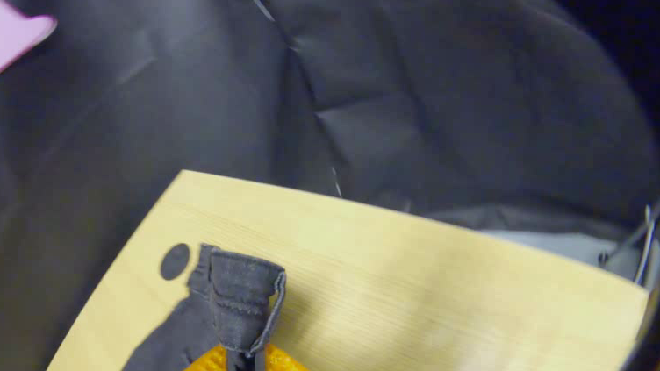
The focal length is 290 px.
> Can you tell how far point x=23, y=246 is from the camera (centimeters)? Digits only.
22.6
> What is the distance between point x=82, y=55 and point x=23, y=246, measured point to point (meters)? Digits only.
0.385
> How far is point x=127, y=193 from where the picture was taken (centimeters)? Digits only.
40.9
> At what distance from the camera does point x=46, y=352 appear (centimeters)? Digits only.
22.2
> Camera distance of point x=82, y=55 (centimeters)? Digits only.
29.3
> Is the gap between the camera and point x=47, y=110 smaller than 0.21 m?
no
